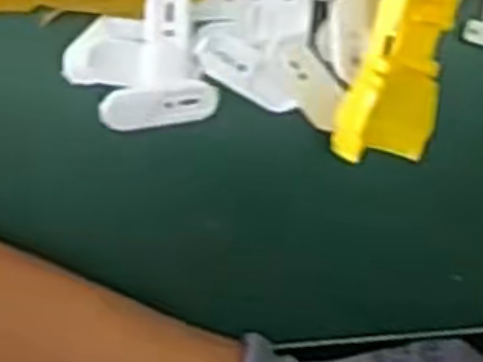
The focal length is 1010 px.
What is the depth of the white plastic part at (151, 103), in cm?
43.9
